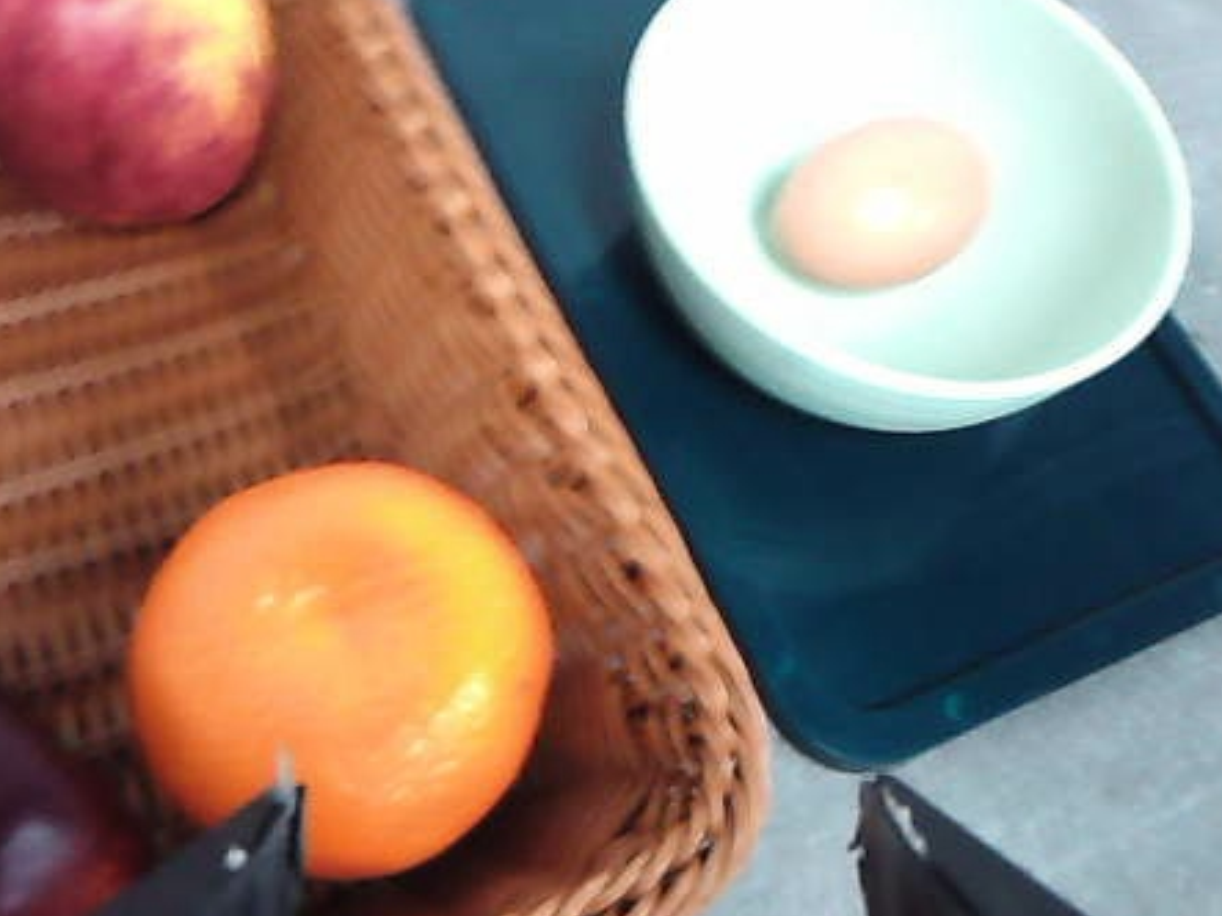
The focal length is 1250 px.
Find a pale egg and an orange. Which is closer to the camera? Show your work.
Pale egg: pixel (886, 200), depth ≈ 35.2 cm
Orange: pixel (343, 616), depth ≈ 21.8 cm
Comparison: 21.8 < 35.2
Closer to the camera: orange
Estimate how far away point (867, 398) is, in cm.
28.5
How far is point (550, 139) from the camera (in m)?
0.360
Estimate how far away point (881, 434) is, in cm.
33.9
